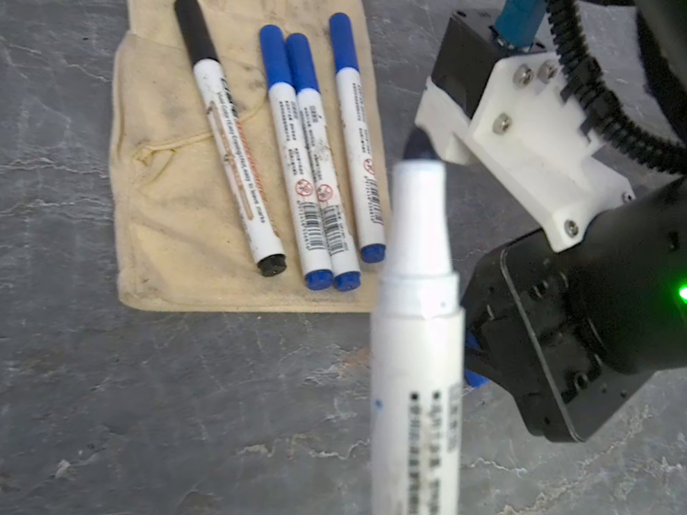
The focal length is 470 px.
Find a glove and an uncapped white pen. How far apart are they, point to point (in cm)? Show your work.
Glove: pixel (172, 214), depth ~ 21.5 cm
Uncapped white pen: pixel (415, 358), depth ~ 6.3 cm
Difference across the image ~ 11.7 cm
Depth difference = 21.5 - 6.3 = 15.2 cm
Distance = sqrt(difference across the image**2 + depth difference**2) = sqrt(11.7**2 + 15.2**2) = 19.2 cm
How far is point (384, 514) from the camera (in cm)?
6.7
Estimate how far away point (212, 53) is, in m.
0.231
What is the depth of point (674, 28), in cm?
9.7
